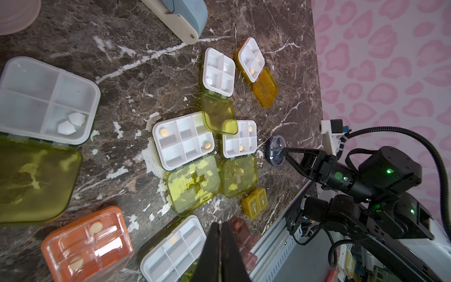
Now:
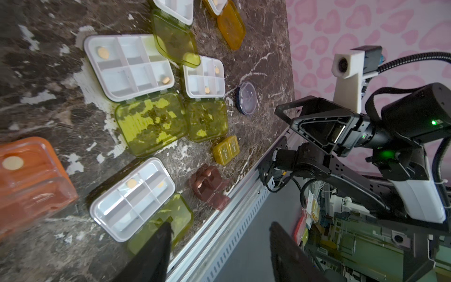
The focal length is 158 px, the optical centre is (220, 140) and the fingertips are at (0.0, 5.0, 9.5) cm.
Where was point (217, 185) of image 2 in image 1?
[244, 238]
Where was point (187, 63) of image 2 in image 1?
[226, 133]
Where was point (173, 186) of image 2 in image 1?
[205, 238]
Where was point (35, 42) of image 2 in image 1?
[121, 132]
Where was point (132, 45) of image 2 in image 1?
[184, 121]
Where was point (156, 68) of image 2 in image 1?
[201, 137]
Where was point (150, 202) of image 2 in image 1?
[185, 255]
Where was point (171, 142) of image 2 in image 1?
[207, 199]
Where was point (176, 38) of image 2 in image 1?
[218, 107]
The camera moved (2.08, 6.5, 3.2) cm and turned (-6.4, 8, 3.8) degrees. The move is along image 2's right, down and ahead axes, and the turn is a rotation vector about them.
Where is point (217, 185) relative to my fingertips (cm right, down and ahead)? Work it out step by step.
In image 1: (244, 238)
Lens distortion: small, but non-square pixels can throw off triangulation
Estimated depth: about 30.8 cm
Right of the camera: about -0.6 cm
Down from the camera: about 8.1 cm
From the fingertips = (right, down, depth) - fingertips = (-0.6, 8.1, 30.8) - (0.0, 5.0, 9.5) = (-0.6, 3.1, 21.3) cm
Between the fingers? no
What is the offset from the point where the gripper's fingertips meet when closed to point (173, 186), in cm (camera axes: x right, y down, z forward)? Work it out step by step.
In image 1: (205, 238)
Lens distortion: small, but non-square pixels can throw off triangulation
Estimated depth: about 24.9 cm
Right of the camera: about -7.3 cm
Down from the camera: about 6.7 cm
From the fingertips = (right, down, depth) - fingertips = (-7.3, 6.7, 24.9) - (0.0, 5.0, 9.5) = (-7.3, 1.7, 15.4) cm
Between the fingers? no
